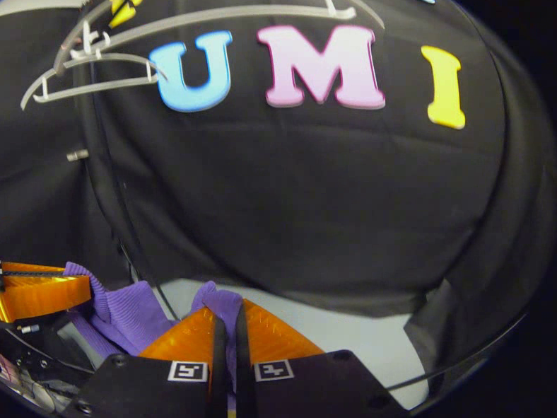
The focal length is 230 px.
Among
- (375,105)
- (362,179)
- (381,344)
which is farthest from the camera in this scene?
(381,344)

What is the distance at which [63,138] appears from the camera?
0.638 m

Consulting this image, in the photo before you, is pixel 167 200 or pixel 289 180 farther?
pixel 167 200

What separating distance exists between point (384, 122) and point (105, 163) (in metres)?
1.100

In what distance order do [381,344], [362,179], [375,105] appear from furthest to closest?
[381,344] > [362,179] > [375,105]

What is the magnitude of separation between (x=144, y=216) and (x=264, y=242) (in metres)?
0.589

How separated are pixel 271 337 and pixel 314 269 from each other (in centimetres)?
85.6

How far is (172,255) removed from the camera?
1082 mm

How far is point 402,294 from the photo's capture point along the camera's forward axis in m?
0.917

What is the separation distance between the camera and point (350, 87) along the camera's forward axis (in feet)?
1.726

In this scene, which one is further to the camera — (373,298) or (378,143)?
(373,298)

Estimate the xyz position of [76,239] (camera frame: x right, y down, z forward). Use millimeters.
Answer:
(-1028, 204, 819)

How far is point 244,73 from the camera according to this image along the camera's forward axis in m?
0.549

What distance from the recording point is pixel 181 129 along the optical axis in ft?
2.250

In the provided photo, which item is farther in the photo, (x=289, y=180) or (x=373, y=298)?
(x=373, y=298)

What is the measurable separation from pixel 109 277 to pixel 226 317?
1446 mm

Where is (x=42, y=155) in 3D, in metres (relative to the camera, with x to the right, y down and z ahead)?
(-1.038, -0.268, 0.566)

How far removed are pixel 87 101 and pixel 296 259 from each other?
3.935 feet

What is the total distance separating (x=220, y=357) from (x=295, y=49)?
708 mm

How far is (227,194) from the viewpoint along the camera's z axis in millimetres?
786

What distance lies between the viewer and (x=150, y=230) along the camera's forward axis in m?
0.982

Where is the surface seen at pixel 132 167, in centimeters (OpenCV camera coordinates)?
(-61.0, -19.7, 79.6)

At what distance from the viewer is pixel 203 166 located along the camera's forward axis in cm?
74.5
